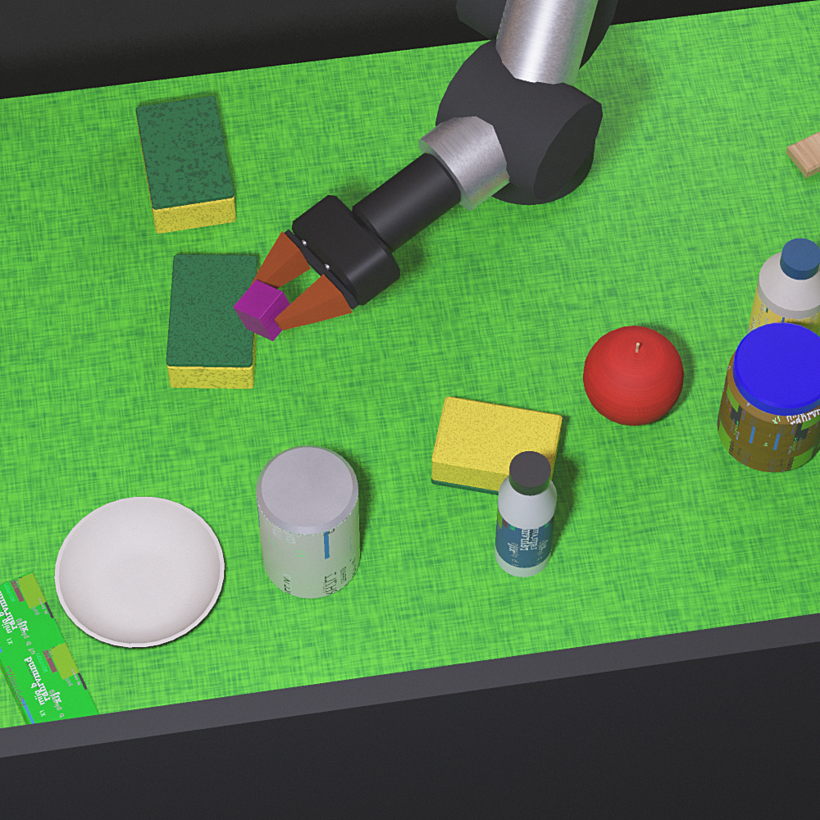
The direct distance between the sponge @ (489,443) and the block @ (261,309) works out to 0.2 m.
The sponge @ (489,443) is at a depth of 2.0 m.
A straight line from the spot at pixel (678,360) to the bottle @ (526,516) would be 0.2 m long.
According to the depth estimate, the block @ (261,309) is 1.9 m from the camera.
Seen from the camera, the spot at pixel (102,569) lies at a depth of 2.0 m.
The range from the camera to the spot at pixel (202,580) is 2.0 m.
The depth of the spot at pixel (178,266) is 2.1 m.
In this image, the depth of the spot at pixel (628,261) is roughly 2.2 m.
